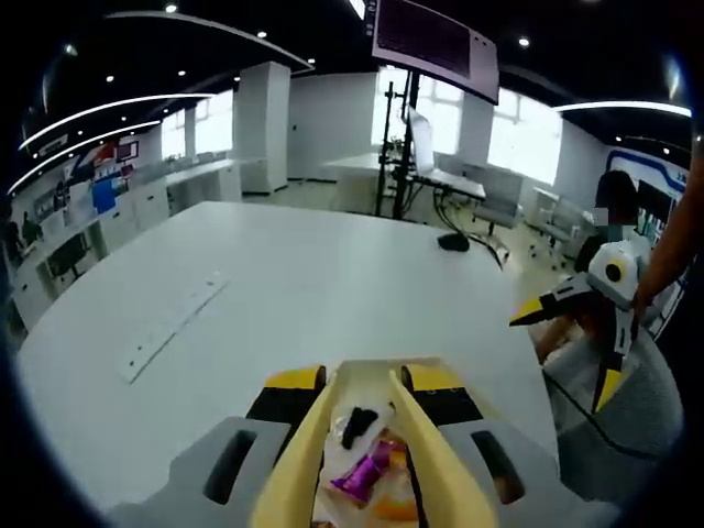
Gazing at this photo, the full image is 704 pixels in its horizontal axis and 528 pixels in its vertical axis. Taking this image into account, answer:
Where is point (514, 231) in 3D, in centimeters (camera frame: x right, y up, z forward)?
(250.0, 57.2, 318.6)

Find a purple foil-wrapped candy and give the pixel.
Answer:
(364, 472)

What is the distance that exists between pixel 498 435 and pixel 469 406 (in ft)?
0.061

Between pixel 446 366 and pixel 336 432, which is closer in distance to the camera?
pixel 336 432

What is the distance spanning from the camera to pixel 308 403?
2.89 inches

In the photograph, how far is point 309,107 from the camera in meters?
3.864

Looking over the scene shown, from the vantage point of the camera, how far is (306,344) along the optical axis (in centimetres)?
30.3

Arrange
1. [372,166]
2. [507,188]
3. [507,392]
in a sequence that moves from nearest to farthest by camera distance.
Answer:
[507,392] → [372,166] → [507,188]

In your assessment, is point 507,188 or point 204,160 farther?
point 204,160

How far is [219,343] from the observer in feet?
0.916

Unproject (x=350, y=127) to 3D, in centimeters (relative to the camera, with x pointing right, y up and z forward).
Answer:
(-21.5, 271.3, 394.9)

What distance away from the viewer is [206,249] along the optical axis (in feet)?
1.675

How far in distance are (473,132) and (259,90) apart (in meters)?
3.979

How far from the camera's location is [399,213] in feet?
3.117

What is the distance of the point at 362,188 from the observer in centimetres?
209.7

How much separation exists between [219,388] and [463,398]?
27.9 cm

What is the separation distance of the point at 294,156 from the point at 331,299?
4894 mm

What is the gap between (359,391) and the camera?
9.50 inches
